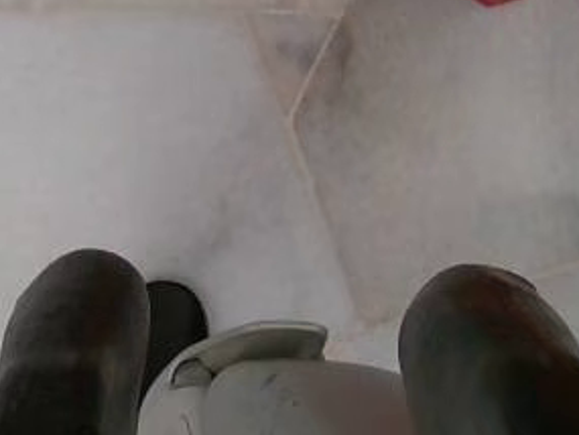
the point at (x=523, y=240) distance from lens	67.2 cm.
the point at (x=295, y=192) distance from lens	64.0 cm.
measured distance the point at (x=417, y=263) to the point at (x=454, y=198)	5.9 cm.
the point at (x=417, y=263) distance to camera	65.3 cm.
the point at (x=181, y=23) camera distance	63.5 cm.
point-to-point distance the point at (x=525, y=25)–the point at (x=431, y=92)	9.5 cm.
